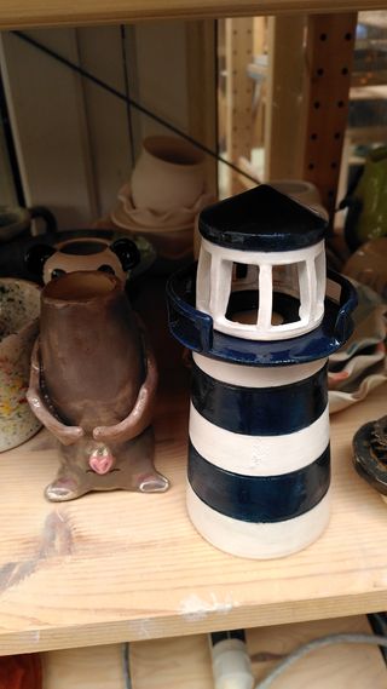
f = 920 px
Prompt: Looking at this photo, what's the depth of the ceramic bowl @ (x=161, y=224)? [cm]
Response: 98.8cm

